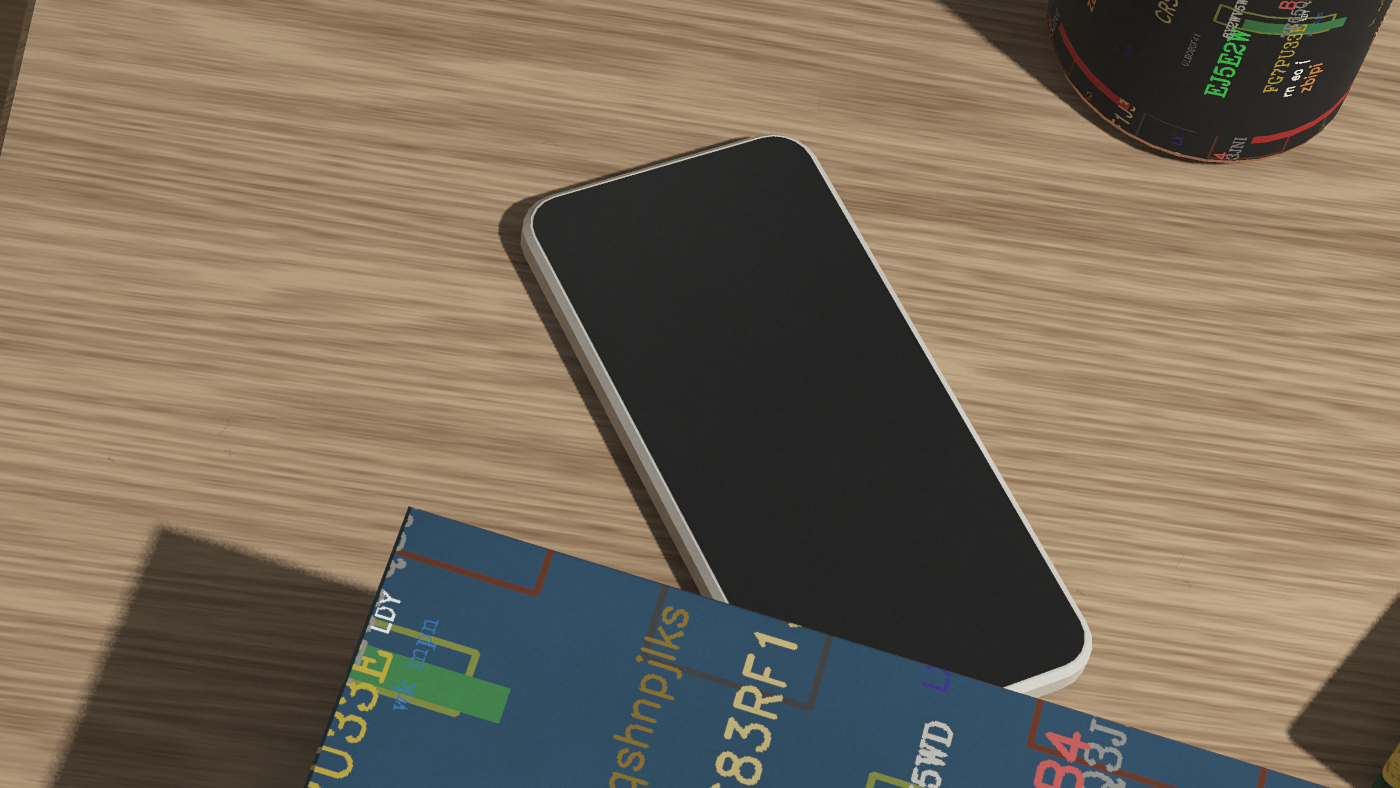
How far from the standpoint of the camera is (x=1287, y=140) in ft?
2.66

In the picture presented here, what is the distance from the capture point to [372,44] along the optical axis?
0.80 meters

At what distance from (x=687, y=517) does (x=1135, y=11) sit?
15.9 centimetres

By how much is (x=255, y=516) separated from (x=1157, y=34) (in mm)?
228

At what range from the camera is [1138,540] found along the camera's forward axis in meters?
0.76

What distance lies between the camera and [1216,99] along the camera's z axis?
792 mm

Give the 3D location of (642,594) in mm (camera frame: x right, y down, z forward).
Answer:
(-11, 38, 657)

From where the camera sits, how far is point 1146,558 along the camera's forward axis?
0.75m

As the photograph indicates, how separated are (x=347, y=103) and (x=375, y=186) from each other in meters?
0.02

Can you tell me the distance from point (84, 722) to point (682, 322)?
0.16 metres

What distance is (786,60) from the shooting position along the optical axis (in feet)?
2.67

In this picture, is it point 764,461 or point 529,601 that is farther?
point 764,461

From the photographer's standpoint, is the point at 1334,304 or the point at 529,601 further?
the point at 1334,304

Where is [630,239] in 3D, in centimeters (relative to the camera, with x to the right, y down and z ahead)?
(-1.5, -3.4, 76.9)

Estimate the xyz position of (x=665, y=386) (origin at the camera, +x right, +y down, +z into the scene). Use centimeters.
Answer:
(-0.7, -0.2, 74.8)

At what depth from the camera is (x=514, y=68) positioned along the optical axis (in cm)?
80.1

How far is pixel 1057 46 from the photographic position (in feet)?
2.69

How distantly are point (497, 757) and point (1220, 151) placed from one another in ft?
0.86

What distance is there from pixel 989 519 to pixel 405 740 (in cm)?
16.2

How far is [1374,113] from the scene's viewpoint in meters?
0.83

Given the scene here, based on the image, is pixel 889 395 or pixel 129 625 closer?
pixel 129 625

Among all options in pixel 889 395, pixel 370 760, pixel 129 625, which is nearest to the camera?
pixel 370 760

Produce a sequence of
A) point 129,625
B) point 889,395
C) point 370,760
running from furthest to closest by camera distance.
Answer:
point 889,395 > point 129,625 > point 370,760
